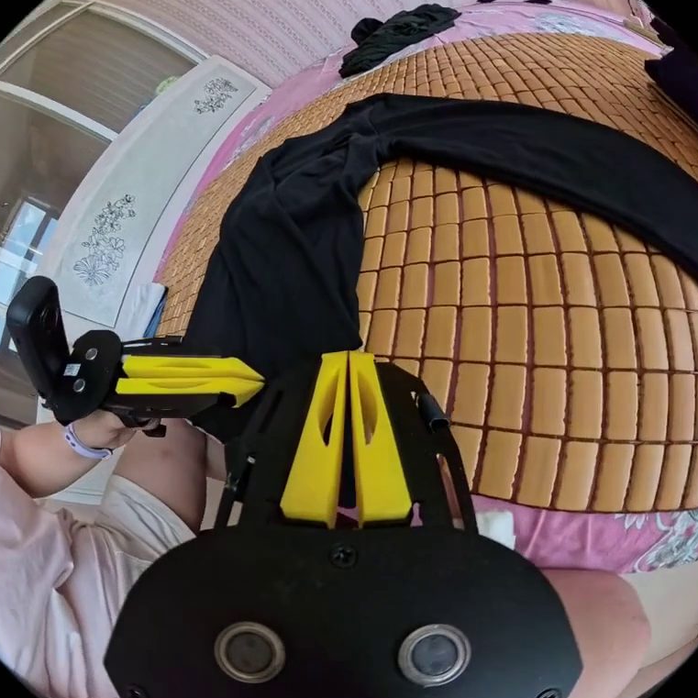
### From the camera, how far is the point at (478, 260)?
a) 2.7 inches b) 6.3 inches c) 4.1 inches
b

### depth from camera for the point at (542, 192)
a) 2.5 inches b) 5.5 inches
b

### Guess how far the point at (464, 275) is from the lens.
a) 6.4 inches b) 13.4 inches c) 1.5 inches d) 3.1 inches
a

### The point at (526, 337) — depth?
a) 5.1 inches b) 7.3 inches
a

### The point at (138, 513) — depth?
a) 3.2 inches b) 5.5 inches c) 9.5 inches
c

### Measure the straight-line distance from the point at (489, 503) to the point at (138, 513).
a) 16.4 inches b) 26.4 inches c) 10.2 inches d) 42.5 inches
a

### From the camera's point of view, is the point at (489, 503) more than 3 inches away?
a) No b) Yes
b

